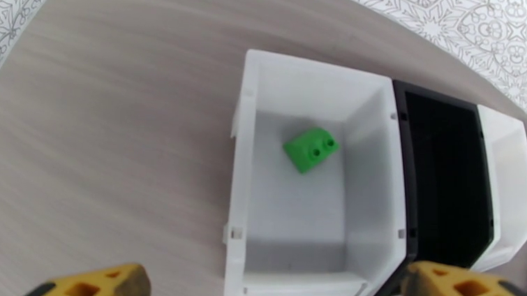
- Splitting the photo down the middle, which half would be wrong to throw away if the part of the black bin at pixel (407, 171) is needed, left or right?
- right
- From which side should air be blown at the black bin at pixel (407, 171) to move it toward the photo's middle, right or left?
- right
